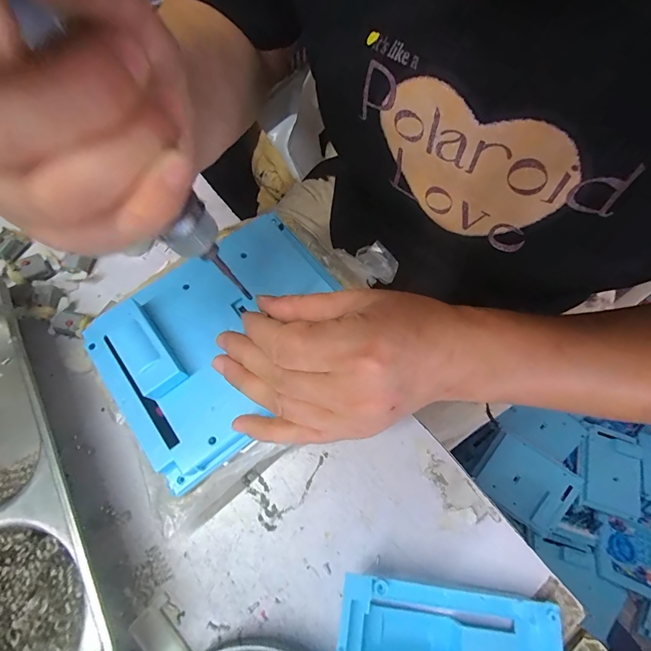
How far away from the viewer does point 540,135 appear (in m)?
0.162

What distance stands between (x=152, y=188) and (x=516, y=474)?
796 mm

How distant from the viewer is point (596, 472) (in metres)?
0.731

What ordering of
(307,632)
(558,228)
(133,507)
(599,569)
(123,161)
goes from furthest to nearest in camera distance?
(599,569), (133,507), (307,632), (558,228), (123,161)

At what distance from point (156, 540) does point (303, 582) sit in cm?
10.1

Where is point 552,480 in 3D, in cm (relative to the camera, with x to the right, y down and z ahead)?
(42.1, 28.6, 68.8)

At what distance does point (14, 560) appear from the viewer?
21.3cm

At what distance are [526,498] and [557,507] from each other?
50mm

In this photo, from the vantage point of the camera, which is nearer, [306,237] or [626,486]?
[306,237]

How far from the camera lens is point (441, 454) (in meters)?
0.266

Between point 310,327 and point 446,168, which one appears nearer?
point 310,327

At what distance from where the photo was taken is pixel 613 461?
29.04 inches

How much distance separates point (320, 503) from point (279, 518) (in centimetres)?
2.9

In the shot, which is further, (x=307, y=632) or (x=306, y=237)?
(x=306, y=237)

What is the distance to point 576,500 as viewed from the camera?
2.301ft

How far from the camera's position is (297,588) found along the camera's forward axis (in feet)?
0.783

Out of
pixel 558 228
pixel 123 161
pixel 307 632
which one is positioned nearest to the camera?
pixel 123 161

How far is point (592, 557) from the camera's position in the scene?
713mm

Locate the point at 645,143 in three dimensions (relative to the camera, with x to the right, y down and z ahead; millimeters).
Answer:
(124, -71, 144)

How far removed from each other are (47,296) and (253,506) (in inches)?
9.11

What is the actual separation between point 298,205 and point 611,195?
302 millimetres

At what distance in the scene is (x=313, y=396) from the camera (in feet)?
0.589

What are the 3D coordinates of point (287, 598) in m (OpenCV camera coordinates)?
(-0.024, 0.174, 0.237)
